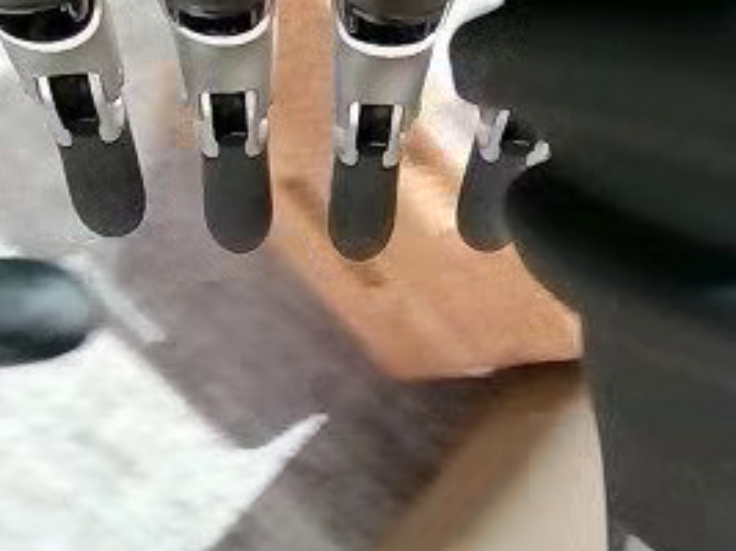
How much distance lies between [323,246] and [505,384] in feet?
0.49

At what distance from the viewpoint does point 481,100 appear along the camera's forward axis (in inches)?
2.82

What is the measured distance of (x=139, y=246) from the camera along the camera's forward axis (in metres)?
0.58

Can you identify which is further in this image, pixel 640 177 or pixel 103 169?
pixel 103 169

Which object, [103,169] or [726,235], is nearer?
[726,235]

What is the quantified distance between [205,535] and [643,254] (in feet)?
1.83

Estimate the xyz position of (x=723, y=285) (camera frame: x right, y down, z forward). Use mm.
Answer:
(22, 1, 57)

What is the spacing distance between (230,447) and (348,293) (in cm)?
13.7

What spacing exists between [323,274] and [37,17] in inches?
18.57

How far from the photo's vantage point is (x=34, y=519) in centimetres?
52.4

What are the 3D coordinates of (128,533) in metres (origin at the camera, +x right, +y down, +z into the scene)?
(-0.163, 0.174, 0.548)

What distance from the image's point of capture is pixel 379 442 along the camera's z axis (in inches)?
25.15

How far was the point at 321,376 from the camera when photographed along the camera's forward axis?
2.053 ft

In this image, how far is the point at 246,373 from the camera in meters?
0.60

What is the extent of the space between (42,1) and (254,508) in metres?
0.51

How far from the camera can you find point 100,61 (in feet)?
0.48

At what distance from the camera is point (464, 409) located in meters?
0.68

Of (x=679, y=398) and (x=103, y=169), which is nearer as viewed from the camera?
(x=679, y=398)

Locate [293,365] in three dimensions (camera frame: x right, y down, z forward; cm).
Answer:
(-5.5, 6.5, 61.8)

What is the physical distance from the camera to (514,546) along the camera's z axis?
0.42m

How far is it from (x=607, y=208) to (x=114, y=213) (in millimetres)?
139
